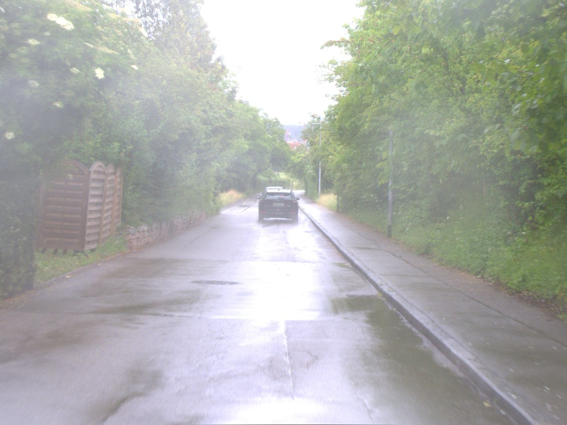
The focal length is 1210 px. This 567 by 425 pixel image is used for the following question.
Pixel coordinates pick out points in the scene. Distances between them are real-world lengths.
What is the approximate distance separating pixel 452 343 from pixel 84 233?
1390cm

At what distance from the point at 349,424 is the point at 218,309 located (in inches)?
285

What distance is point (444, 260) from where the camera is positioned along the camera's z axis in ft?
74.9

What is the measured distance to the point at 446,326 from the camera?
13.0m

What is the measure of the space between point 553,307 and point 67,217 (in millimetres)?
12298

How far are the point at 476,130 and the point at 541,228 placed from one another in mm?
1880

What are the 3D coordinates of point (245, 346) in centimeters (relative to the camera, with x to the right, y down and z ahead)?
(-38, 132, 1204)

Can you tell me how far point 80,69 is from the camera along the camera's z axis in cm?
1549

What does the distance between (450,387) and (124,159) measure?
1969cm

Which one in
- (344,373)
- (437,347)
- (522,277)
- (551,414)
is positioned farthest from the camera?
(522,277)

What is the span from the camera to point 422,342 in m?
12.4

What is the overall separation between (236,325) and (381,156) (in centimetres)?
2647

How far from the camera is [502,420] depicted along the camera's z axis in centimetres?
831

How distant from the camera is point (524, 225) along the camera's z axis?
19.2 metres

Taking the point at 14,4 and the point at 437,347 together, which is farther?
the point at 14,4

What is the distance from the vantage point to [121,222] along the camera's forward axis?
27.9 metres

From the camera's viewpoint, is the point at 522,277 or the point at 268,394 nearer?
the point at 268,394

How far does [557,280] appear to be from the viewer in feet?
49.7

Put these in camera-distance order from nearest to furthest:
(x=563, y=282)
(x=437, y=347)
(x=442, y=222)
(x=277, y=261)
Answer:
1. (x=437, y=347)
2. (x=563, y=282)
3. (x=277, y=261)
4. (x=442, y=222)

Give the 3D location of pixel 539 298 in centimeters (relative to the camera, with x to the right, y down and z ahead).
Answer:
(328, 109, 1556)

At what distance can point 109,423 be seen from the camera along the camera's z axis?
7.91 m

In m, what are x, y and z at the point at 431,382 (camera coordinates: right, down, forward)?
(1.20, 1.37, 9.85)

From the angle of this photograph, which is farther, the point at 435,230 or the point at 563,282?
the point at 435,230
